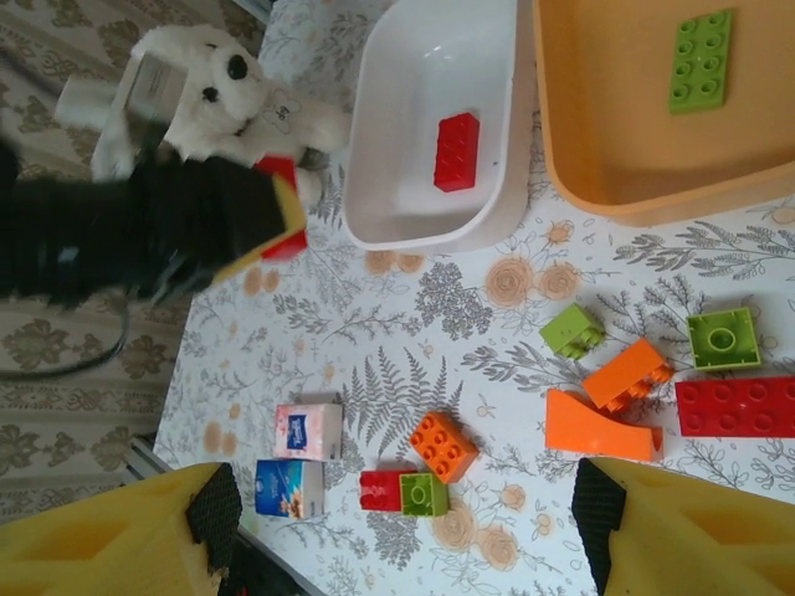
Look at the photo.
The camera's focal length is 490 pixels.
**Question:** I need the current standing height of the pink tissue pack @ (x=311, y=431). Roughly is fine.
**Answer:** 1 inch.

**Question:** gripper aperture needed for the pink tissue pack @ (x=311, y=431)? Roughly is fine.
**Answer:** 2 inches.

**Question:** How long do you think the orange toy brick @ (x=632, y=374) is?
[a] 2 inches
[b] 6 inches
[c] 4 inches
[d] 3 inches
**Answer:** a

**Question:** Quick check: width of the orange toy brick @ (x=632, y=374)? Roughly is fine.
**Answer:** 1 inch.

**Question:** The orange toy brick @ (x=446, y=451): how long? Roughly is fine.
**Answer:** 2 inches.

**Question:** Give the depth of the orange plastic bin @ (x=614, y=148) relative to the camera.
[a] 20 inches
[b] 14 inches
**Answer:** b

